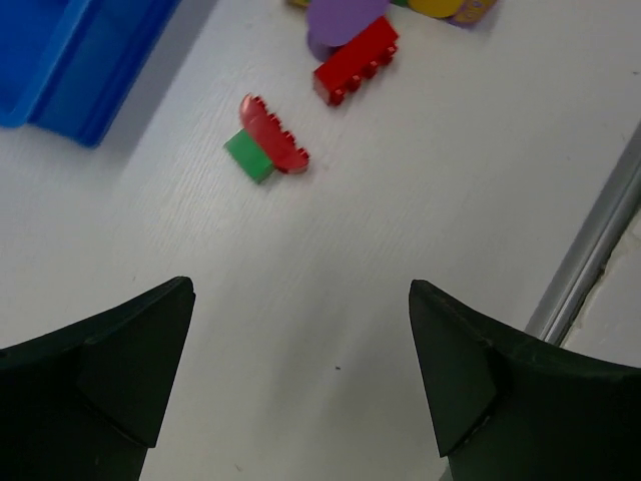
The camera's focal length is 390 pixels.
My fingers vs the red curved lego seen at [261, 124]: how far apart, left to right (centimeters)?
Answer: Left 3.1cm.
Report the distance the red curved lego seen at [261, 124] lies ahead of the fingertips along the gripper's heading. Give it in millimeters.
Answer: About 155mm.
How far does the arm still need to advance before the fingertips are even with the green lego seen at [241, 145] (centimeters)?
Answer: About 14.5cm.
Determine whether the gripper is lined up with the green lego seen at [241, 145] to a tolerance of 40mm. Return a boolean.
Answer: False
